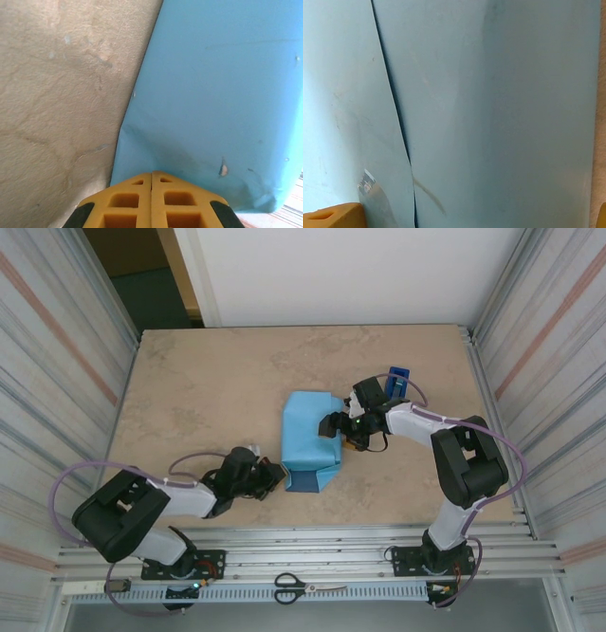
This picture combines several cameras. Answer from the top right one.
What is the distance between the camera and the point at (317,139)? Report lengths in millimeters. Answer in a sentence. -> The point at (317,139) appears at a camera distance of 116 millimeters.
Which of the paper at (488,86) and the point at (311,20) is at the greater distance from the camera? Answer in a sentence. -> Out of the paper at (488,86) and the point at (311,20), the one further from the camera is the point at (311,20).
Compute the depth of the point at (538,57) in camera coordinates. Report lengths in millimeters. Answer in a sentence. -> From the lens, the point at (538,57) is about 76 millimeters away.
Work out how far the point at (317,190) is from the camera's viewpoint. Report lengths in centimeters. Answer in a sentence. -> The depth of the point at (317,190) is 12.4 centimeters.
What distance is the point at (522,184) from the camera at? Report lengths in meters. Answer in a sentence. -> The distance from the camera to the point at (522,184) is 0.081 meters.
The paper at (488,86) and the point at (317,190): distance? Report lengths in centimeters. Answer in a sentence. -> In the real scene, the paper at (488,86) and the point at (317,190) are separated by 9.3 centimeters, point to point.
